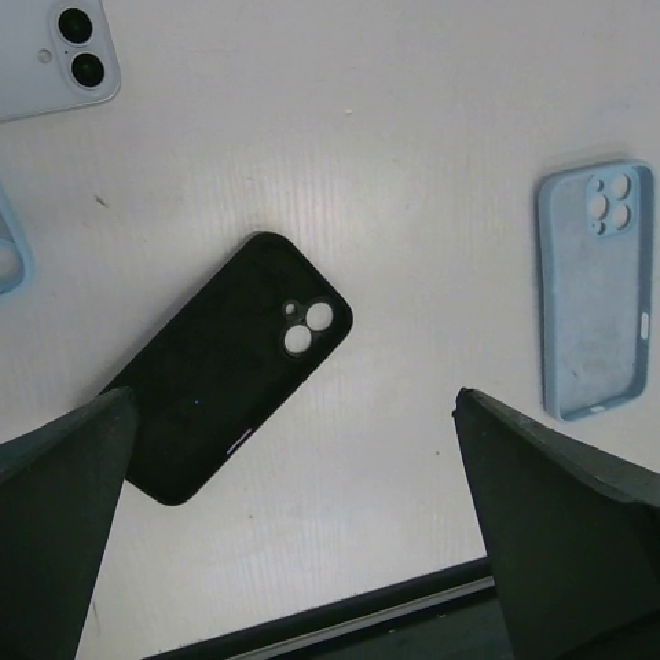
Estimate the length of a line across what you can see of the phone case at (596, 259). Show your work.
True size ≈ 16.9 cm
Edge pixels: (596, 167), (596, 413)
Size in pixels = 413 − 167 = 246 px
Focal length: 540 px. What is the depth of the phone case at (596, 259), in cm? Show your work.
Depth = focal length × true size / size in pixels = 540 × 16.9 / 246 = 37.1 cm
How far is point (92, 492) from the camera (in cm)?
11.8
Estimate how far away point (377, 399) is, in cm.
32.9
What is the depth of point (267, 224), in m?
0.284
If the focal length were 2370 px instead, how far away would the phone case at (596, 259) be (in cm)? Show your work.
Depth = focal length × true size / size in pixels = 2370 × 16.9 / 246 = 162.8 cm
